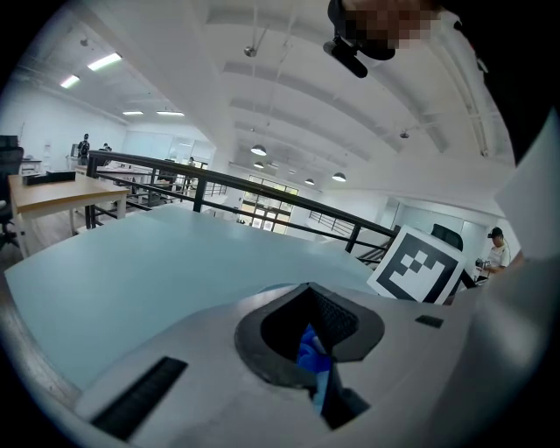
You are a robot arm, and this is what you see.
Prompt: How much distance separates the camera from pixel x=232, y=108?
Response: Approximately 381.1 cm.

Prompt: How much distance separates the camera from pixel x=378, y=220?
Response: Approximately 423.4 cm.

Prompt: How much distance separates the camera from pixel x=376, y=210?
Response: Approximately 427.1 cm.

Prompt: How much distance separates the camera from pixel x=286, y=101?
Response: Approximately 318.6 cm.

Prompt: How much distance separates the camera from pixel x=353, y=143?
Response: Approximately 406.8 cm.

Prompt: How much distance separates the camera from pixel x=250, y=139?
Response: Approximately 577.8 cm.

